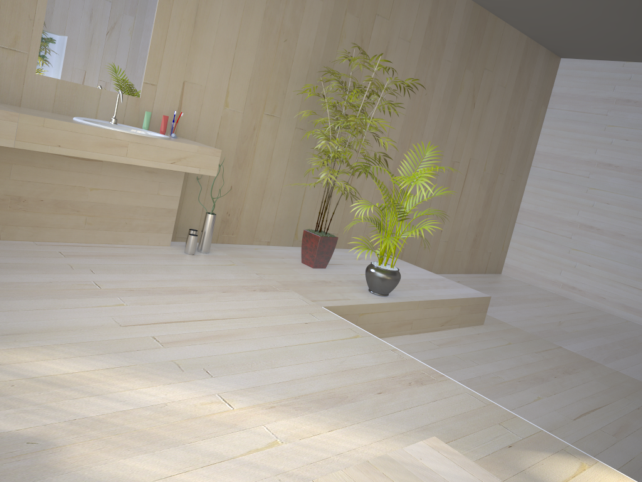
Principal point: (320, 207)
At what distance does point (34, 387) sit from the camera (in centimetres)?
180

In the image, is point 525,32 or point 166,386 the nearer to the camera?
point 166,386

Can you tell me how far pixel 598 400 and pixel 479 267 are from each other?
12.1 feet

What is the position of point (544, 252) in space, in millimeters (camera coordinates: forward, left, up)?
(7360, -2964, -595)

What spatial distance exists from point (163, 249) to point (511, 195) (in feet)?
16.8

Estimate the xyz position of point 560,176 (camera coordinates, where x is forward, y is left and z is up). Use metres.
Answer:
(7.29, -3.15, 0.41)

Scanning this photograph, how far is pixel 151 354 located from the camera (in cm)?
223

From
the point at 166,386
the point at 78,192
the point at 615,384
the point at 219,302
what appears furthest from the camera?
the point at 615,384

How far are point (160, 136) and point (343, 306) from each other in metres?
1.55

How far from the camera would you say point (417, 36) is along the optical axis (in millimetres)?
5406

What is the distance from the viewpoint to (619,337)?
5.59 meters

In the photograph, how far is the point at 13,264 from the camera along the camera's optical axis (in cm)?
288

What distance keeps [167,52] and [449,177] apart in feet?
12.1

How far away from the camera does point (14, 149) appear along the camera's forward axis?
3159 millimetres

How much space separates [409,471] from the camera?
5.23 ft

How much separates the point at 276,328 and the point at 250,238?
1858 mm

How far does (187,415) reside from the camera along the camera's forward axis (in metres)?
1.85

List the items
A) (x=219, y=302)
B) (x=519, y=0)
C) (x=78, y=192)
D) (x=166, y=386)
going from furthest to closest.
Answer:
1. (x=519, y=0)
2. (x=78, y=192)
3. (x=219, y=302)
4. (x=166, y=386)

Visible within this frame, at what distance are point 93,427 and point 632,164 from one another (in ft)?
22.3

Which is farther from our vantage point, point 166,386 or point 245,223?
point 245,223

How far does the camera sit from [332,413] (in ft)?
6.87

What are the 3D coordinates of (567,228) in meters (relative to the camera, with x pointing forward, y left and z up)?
(7.18, -3.18, -0.26)

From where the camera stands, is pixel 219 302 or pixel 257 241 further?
pixel 257 241
